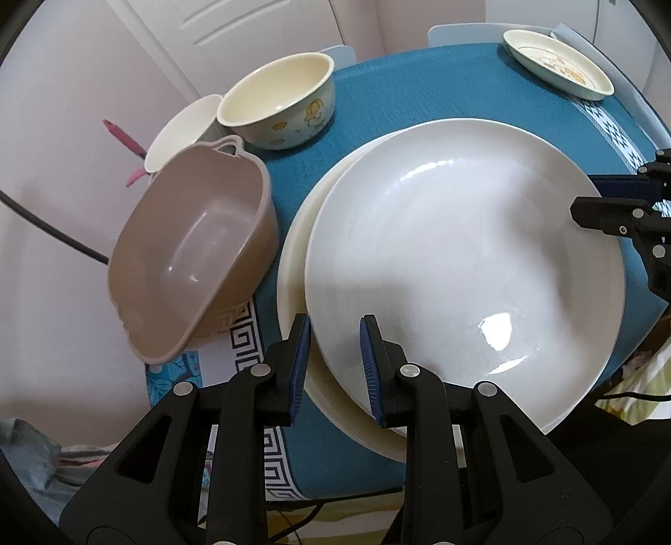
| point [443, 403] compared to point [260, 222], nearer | Point [443, 403] |
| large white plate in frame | Yes |
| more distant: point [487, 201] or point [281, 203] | Point [281, 203] |
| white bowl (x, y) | [180, 126] |
